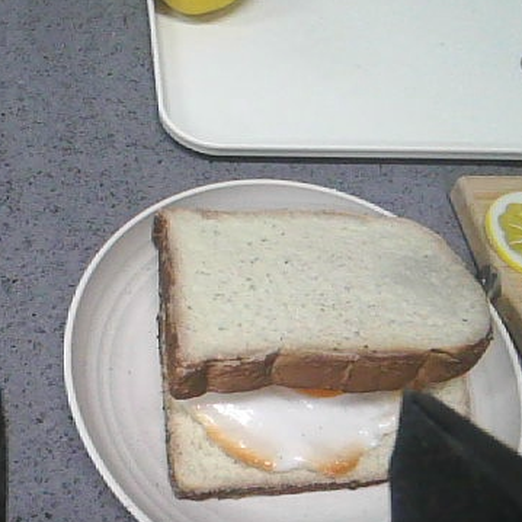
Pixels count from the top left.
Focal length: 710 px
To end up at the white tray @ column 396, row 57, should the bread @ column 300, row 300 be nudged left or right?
right
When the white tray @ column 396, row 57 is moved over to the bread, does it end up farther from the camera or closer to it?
closer
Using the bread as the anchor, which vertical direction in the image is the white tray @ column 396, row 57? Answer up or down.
up
